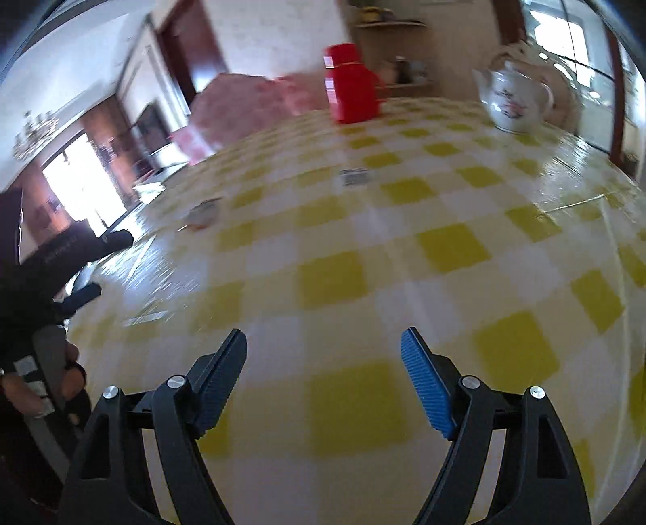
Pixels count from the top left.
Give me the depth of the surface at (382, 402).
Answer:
Around 0.131 m.
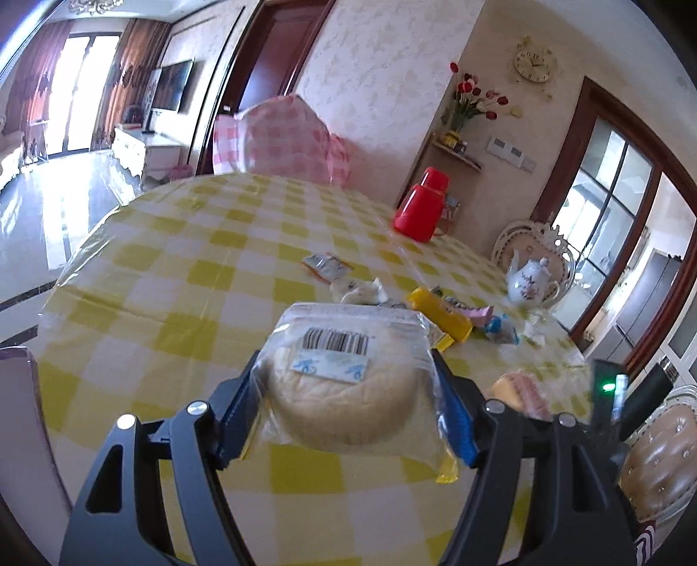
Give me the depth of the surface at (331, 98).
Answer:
Around 1.374 m.
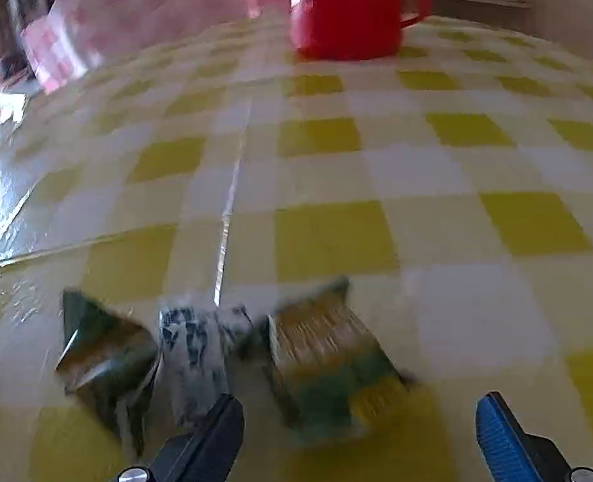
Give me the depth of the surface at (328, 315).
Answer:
Around 0.131 m.
